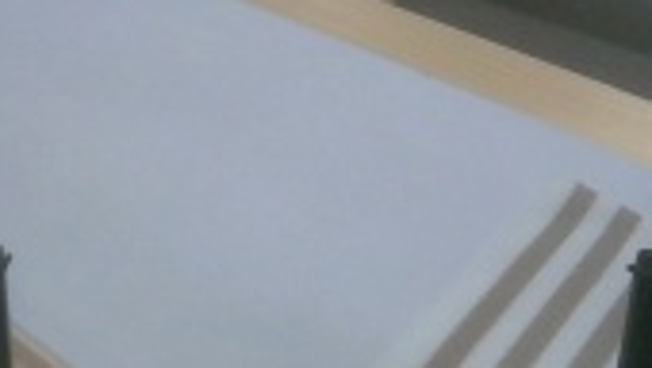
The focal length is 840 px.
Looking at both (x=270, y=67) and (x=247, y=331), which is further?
(x=270, y=67)

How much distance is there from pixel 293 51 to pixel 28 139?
0.179 meters

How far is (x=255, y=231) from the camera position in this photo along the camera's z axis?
15.58 inches

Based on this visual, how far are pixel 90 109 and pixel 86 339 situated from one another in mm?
171

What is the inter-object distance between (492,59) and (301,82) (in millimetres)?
135

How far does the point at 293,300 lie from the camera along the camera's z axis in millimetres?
361

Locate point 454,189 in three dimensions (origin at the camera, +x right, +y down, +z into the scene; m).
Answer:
(0.064, 0.004, 0.434)

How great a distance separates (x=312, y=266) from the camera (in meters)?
0.380

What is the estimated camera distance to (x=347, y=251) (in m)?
0.390

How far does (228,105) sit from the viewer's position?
18.85 inches

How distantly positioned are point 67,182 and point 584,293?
252mm

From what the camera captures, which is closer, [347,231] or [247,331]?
[247,331]

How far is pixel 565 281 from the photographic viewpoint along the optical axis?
0.386m

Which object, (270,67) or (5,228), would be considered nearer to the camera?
(5,228)

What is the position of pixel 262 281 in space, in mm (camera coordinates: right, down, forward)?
(-29, 44, 370)

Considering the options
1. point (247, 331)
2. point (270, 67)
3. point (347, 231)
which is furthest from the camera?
point (270, 67)

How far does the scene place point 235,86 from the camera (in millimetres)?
496

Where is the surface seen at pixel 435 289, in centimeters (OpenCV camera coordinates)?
(4.7, 4.7, 37.6)

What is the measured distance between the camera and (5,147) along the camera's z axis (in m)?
0.429

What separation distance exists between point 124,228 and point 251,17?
0.223 m

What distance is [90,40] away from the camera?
0.523 m

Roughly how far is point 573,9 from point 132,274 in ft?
5.096

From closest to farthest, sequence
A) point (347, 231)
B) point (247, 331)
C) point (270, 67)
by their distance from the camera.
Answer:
1. point (247, 331)
2. point (347, 231)
3. point (270, 67)
